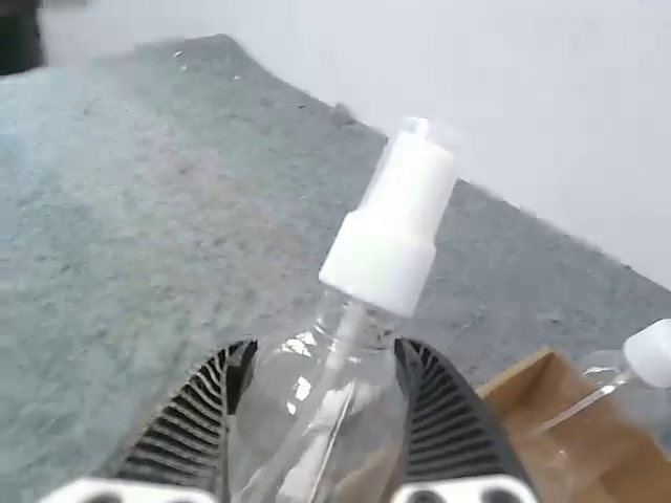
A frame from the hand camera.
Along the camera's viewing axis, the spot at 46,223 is 0.387 m out.
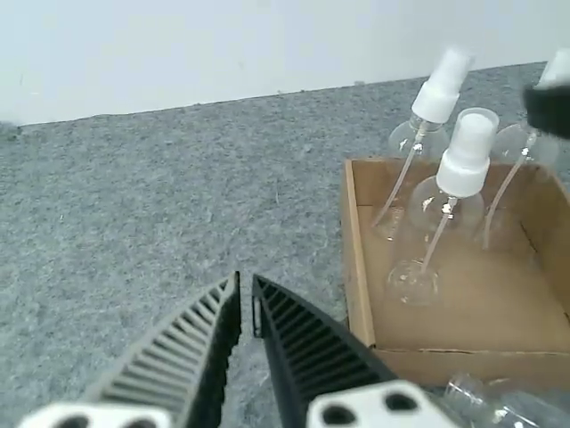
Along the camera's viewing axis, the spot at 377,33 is 0.525 m out.
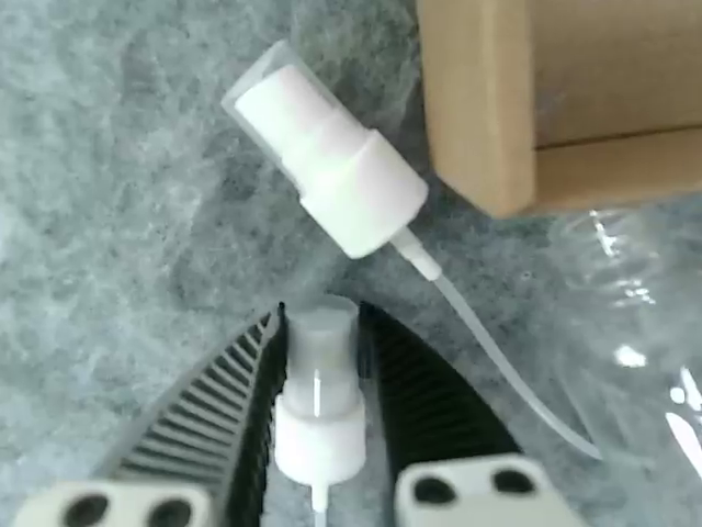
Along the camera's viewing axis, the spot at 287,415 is 0.121 m out.
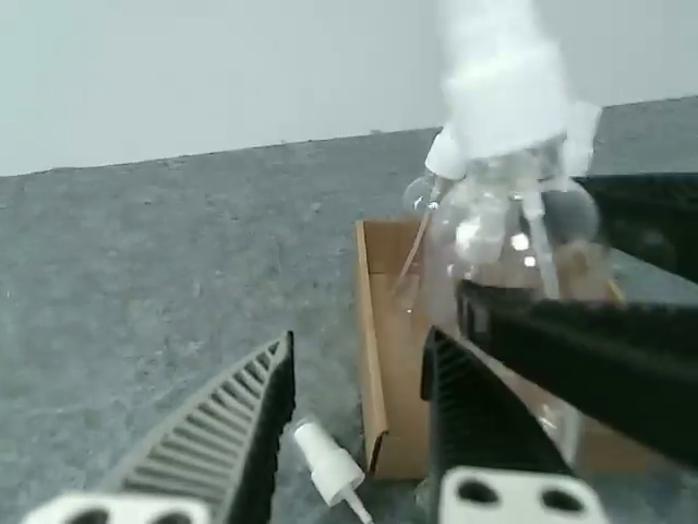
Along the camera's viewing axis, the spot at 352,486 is 0.244 m out.
